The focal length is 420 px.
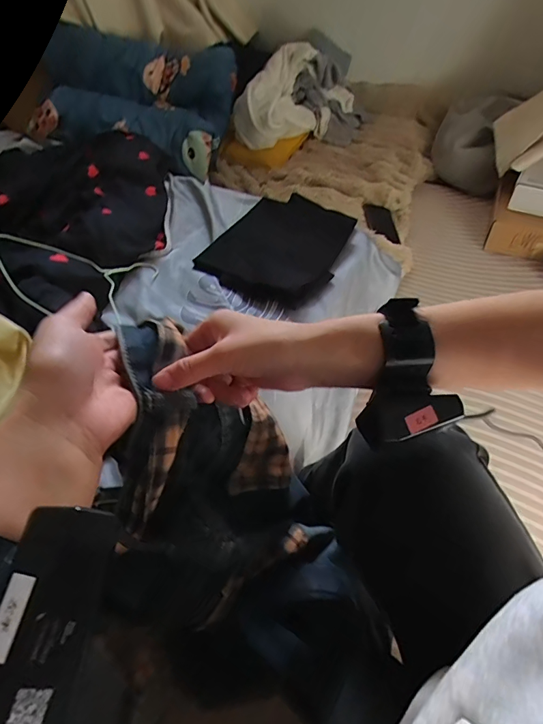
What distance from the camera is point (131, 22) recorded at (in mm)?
1290

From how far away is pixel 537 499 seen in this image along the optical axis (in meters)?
0.519

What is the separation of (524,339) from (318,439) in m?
0.521

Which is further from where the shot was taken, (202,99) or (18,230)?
(202,99)

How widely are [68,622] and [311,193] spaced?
44.27 inches

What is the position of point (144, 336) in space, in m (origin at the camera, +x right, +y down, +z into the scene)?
(-0.092, -0.019, 0.303)

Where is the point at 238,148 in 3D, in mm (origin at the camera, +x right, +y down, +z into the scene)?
(-106, -686, 1342)

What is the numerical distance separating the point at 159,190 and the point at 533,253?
3.053 feet

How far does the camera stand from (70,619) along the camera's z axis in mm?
139

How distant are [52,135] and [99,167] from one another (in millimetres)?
404

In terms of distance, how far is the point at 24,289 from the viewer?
659 millimetres

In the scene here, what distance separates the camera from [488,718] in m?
0.197

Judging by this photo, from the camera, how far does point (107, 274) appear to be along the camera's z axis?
75.5 cm

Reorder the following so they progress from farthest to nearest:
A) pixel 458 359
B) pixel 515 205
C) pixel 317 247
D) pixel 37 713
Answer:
pixel 515 205 > pixel 317 247 > pixel 458 359 > pixel 37 713

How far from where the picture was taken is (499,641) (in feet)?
0.701

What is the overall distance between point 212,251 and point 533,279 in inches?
32.41

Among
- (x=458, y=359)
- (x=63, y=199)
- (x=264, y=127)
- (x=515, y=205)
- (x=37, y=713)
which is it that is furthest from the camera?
(x=264, y=127)

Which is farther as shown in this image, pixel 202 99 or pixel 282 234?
pixel 202 99

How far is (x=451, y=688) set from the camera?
21.2cm

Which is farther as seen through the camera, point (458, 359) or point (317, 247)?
point (317, 247)

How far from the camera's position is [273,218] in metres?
0.903

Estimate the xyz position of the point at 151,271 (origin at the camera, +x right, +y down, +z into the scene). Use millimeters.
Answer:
(-235, -178, 821)

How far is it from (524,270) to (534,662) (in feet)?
3.542
